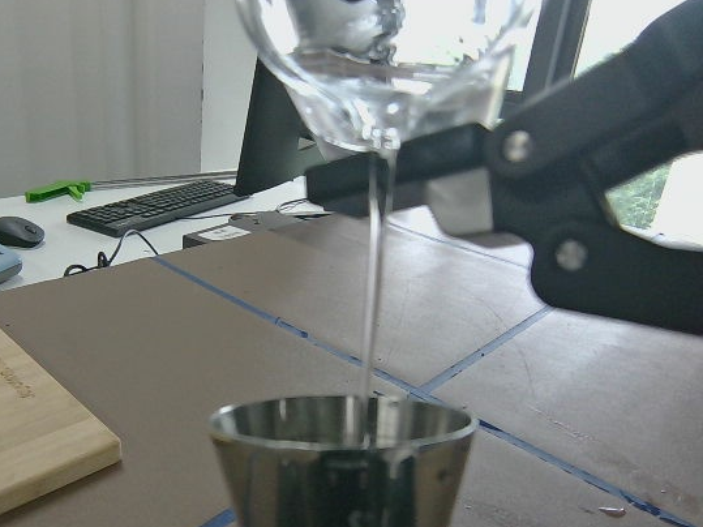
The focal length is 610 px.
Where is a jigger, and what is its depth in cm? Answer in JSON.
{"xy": [344, 509], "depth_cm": 9.7}
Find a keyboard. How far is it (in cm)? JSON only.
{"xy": [145, 211], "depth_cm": 122.2}
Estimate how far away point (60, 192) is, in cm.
133.8
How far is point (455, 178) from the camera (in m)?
0.112
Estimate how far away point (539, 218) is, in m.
0.104
